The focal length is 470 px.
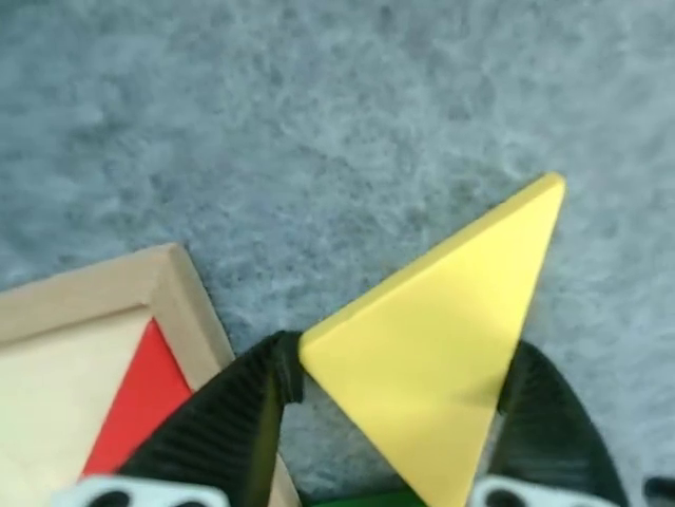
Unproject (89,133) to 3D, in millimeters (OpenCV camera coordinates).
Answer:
(-55, -25, 100)

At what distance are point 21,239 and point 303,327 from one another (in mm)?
68

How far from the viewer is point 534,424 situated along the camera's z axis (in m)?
0.090

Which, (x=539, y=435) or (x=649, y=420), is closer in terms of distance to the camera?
(x=539, y=435)

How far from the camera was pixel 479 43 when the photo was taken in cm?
9.1

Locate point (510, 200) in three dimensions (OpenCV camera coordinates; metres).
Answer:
(0.035, -0.012, 0.102)

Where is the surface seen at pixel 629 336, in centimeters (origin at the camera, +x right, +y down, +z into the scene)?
(6.7, 2.0, 11.5)

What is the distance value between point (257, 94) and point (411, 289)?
5.2 centimetres

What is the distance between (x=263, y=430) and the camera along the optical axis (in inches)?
3.57

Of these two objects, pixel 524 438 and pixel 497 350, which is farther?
pixel 497 350

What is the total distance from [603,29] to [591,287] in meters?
0.055

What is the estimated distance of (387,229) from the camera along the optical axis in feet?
0.352

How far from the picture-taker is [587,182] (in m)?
0.101

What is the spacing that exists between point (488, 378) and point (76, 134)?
0.346 ft

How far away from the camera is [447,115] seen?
9.7 cm

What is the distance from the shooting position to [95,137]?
10.1cm

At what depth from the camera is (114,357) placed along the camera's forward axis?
116 millimetres

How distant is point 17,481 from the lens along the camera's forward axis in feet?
0.454

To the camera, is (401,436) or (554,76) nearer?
(554,76)

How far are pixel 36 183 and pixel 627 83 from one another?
0.125 meters

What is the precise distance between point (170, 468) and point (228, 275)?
0.150ft
